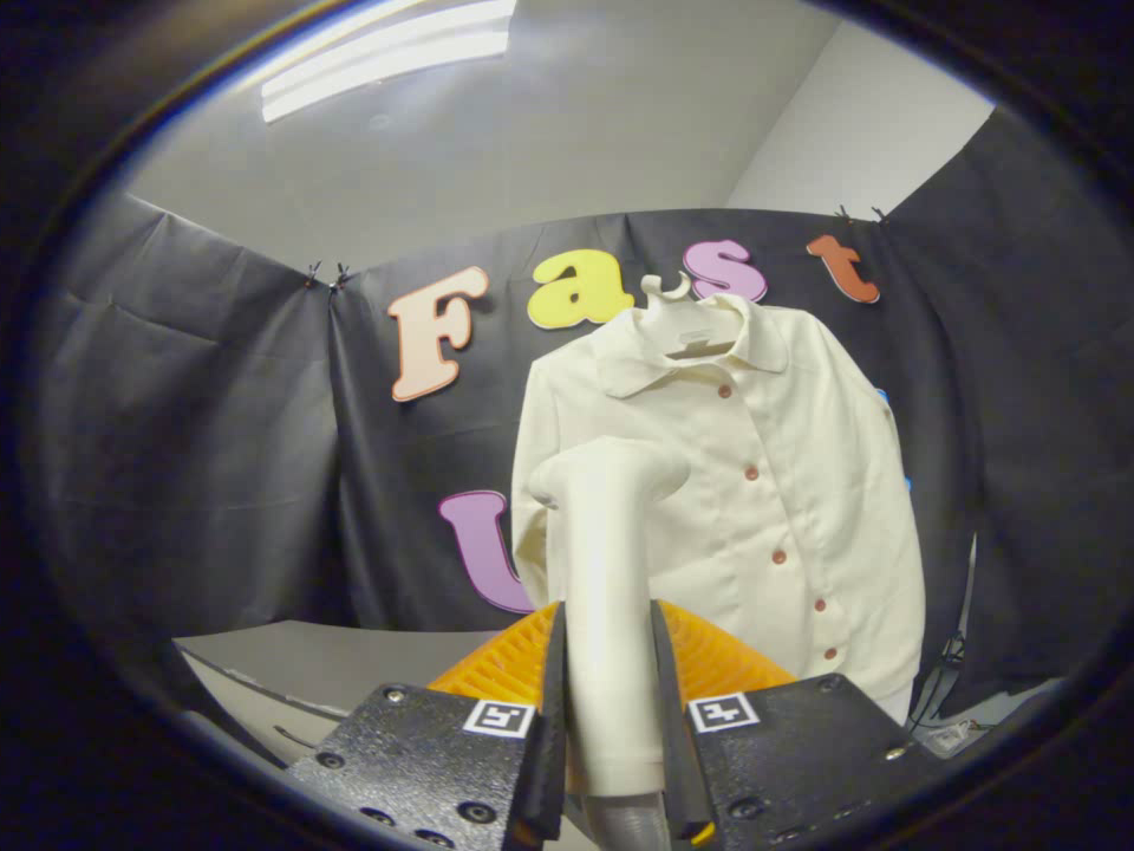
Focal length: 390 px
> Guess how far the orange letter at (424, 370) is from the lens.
around 29.7 inches
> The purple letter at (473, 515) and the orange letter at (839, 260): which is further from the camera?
the orange letter
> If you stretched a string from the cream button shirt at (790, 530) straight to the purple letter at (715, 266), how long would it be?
around 30.5 inches
